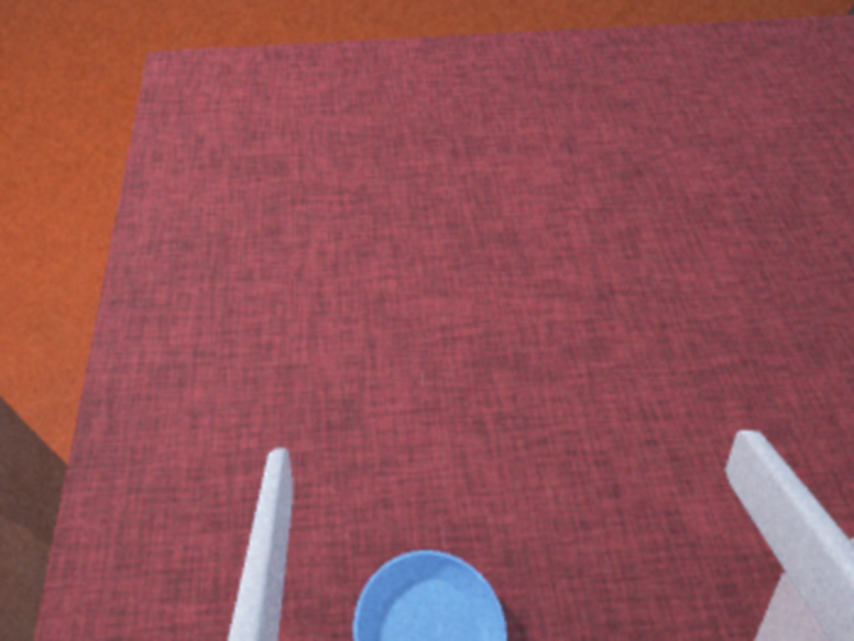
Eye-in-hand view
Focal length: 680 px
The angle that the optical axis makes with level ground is 56 deg.
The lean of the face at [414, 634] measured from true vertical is 90 deg.
